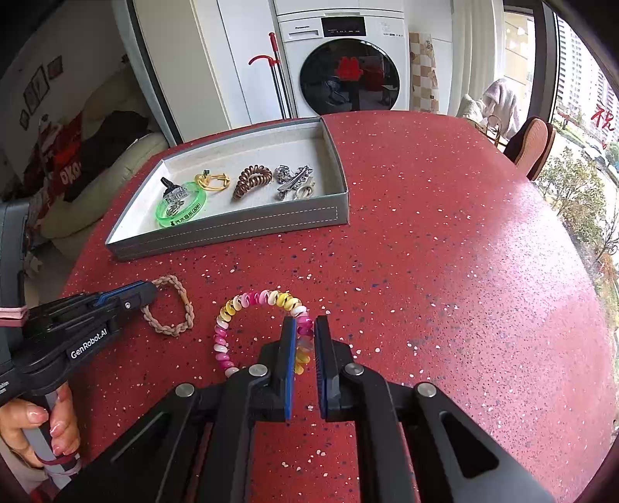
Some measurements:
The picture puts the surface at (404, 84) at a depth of 0.865 m.
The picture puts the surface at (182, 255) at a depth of 0.233 m.
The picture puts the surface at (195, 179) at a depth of 0.273 m.
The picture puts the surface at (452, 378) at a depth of 0.124 m.
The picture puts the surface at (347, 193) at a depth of 0.192 m.
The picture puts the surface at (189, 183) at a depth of 0.287 m.
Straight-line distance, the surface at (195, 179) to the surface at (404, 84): 1.188 m.
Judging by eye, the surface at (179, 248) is 0.234 m from the camera.
